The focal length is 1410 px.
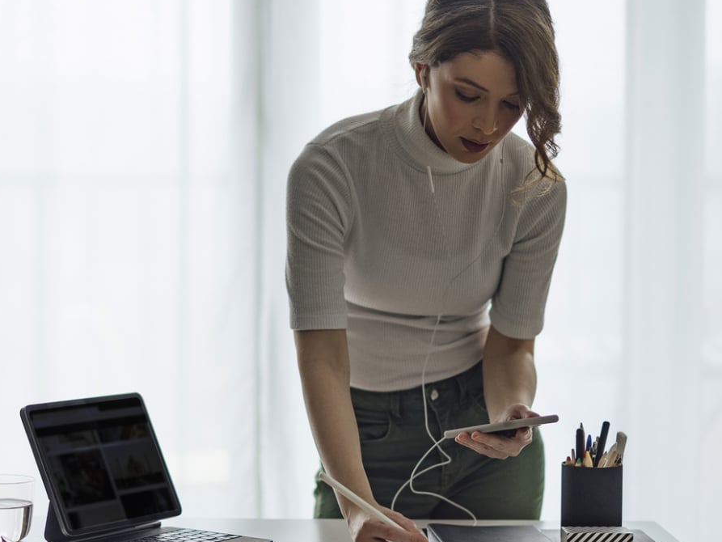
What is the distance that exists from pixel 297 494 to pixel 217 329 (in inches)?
15.2

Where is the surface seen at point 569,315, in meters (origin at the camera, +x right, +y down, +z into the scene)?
(0.43, 0.09, 2.97)

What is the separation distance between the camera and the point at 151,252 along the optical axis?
9.59ft

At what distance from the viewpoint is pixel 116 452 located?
1.96 metres

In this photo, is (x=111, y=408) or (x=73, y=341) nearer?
(x=111, y=408)

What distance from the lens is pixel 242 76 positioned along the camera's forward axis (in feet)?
9.56

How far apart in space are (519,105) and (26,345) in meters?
1.37

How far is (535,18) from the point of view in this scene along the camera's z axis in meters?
1.94

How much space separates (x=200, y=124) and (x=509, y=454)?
48.9 inches

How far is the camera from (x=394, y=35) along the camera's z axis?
9.63ft

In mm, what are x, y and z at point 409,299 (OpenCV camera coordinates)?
(72, 43, 2133)

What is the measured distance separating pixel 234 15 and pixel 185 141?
0.28 metres

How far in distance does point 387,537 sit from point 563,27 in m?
1.48

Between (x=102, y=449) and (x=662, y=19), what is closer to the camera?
(x=102, y=449)

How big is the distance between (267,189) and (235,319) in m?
0.28

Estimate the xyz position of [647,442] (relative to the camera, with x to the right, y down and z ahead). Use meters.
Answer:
(0.59, 0.35, 2.97)

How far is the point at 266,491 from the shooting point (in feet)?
9.72

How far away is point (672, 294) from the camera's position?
2.97 m

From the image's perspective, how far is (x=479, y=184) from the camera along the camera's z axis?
212cm

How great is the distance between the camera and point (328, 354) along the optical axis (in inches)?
80.1
